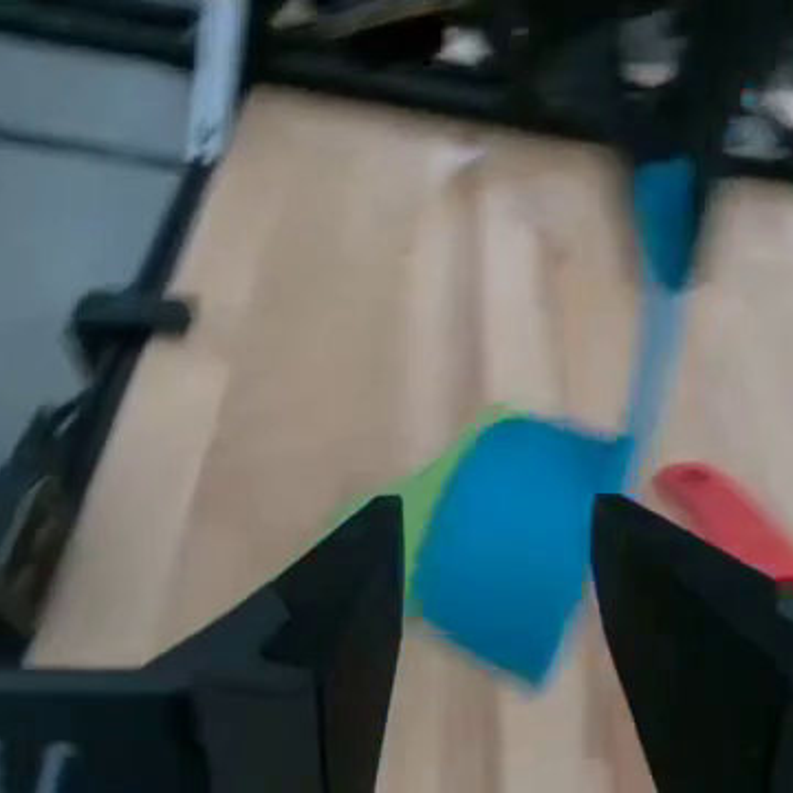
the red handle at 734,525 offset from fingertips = right: 12 cm; down: 10 cm; forward: 16 cm
